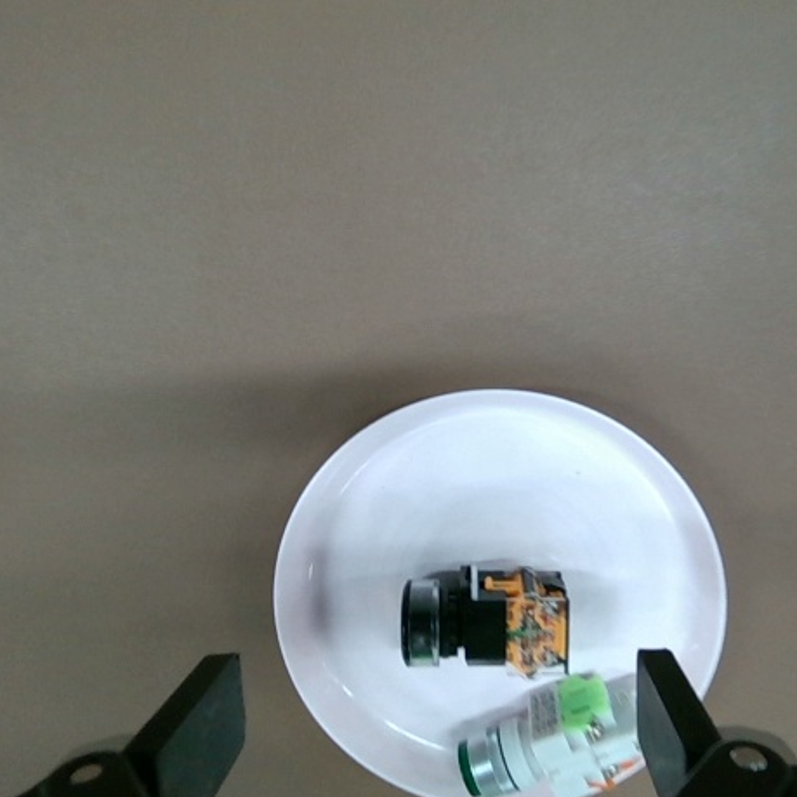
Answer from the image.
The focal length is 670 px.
forward reach from the fingertips to the plate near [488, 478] (inches): 5
Image vertical correction to aim the jaws at the plate: up
the plate side relative to gripper (left/right): right
